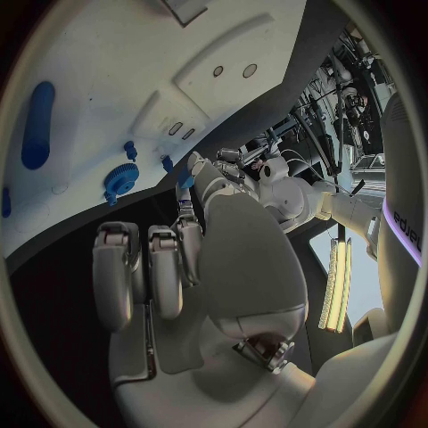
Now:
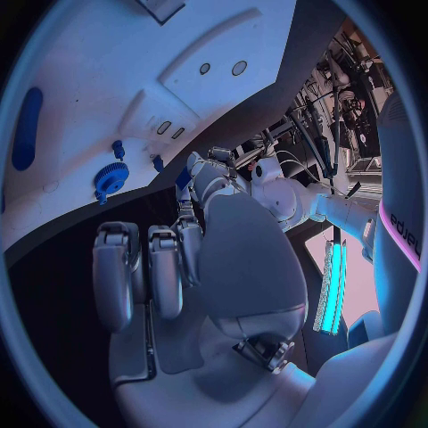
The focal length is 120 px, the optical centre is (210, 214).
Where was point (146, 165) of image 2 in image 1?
[156, 165]
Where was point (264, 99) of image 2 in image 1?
[270, 99]
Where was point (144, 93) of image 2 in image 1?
[159, 94]
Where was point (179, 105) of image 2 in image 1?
[191, 107]
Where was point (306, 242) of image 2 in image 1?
[310, 241]
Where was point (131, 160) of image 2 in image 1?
[142, 161]
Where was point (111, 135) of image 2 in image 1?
[124, 135]
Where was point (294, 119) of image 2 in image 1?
[298, 117]
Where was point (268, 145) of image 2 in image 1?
[272, 144]
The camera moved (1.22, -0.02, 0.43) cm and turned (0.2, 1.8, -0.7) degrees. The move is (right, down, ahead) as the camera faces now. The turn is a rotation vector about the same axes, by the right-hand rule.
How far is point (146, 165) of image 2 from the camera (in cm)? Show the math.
In image 1: (156, 165)
Lens distortion: too large to triangulate
Depth by eye ≈ 22.3 cm
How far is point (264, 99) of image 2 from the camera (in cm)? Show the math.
In image 1: (270, 99)
Lens distortion: too large to triangulate
Depth by eye ≈ 22.3 cm
